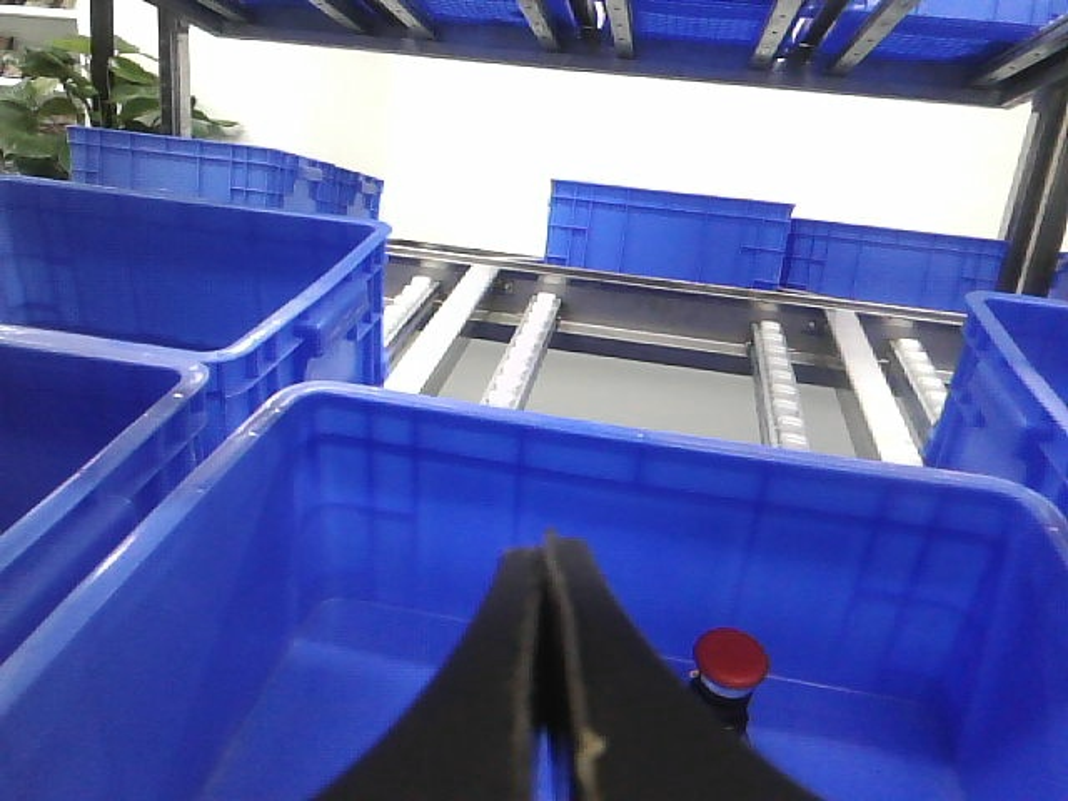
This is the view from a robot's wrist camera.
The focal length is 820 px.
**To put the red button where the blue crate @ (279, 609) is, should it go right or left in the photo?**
left

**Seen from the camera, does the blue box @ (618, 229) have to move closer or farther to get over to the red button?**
closer

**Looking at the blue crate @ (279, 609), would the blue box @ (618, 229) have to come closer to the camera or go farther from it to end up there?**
closer

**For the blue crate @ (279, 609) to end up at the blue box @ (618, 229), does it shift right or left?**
right

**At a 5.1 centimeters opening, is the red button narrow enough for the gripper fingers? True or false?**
true

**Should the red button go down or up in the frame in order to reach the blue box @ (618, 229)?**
up

